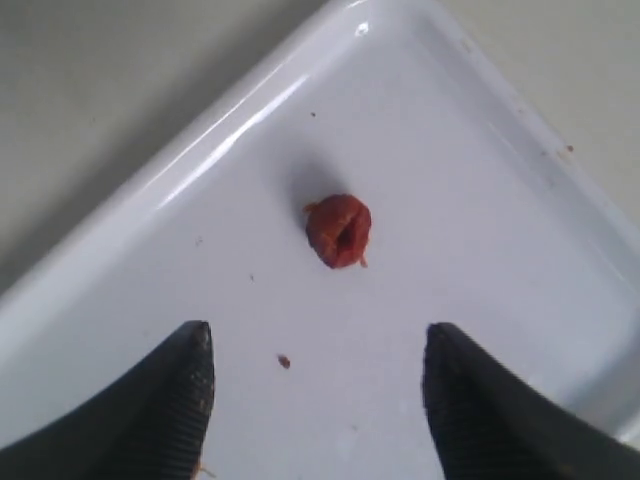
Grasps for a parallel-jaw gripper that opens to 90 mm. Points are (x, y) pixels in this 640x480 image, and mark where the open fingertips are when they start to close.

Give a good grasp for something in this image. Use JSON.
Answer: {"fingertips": [[282, 206], [394, 249]]}

